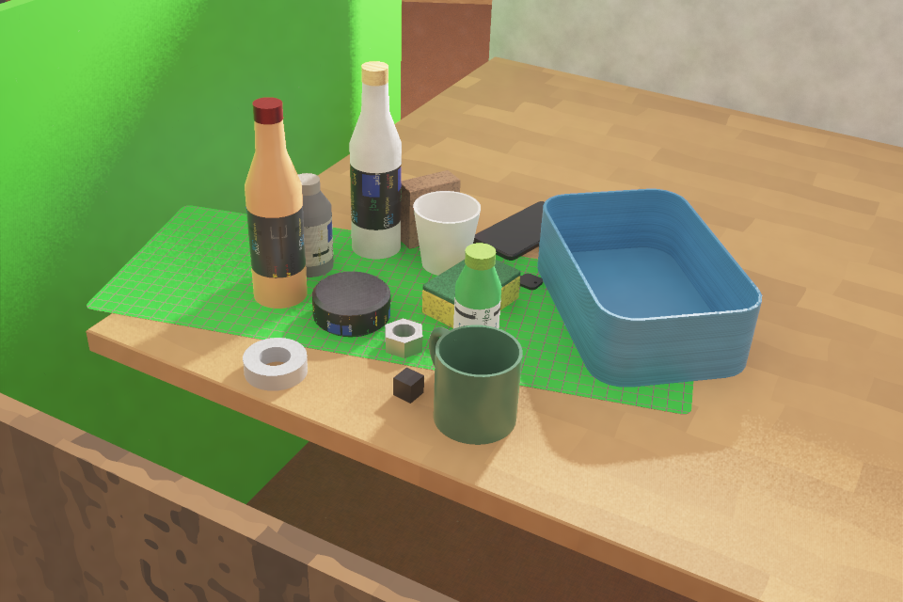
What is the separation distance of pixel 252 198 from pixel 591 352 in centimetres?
38.6

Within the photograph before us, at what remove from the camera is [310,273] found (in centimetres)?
118.7

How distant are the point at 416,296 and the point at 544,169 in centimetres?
37.8

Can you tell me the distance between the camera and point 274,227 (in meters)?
1.08

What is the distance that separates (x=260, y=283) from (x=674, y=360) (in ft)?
1.49

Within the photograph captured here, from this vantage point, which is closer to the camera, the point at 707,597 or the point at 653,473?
the point at 707,597

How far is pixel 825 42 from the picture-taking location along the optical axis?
153.6 cm

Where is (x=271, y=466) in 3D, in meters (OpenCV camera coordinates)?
(-0.345, 0.317, 1.956)

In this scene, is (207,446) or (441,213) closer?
(441,213)

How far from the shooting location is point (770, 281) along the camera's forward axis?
121.9 cm

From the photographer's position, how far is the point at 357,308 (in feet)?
3.54

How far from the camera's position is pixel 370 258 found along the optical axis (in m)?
1.23

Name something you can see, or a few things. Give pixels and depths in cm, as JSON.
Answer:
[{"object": "cup", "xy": [445, 236], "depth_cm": 116.3}]

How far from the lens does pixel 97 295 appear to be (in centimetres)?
114.3

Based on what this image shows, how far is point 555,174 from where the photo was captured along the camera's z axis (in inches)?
56.57

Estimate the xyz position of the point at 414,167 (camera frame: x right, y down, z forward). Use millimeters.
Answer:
(-52, -188, 1438)

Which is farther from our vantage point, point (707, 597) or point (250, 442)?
point (250, 442)

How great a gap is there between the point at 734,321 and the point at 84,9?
83.7 cm
